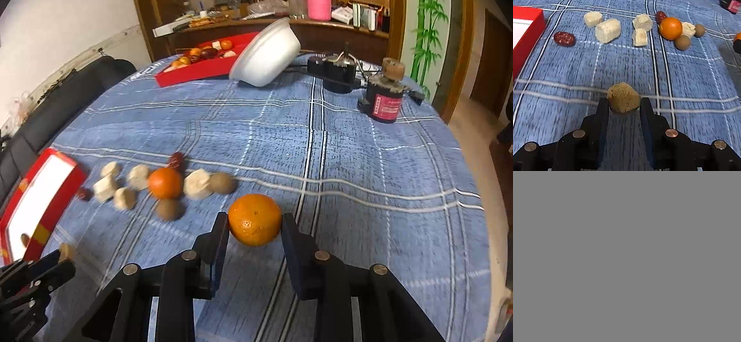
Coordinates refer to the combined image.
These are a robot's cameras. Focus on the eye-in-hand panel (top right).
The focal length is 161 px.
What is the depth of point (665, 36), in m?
0.221
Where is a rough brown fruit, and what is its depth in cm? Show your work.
Pixel: (623, 97)
Endpoints: (616, 83), (630, 112)
Span in pixels = √((630 − 616)² + (112 − 83)²) = 32 px
True span ≈ 2.5 cm
Depth = focal length × true span ÷ span in pixels = 161 × 2.5 ÷ 32 = 12.6 cm
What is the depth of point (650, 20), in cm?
21.9
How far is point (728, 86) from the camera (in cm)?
18.3
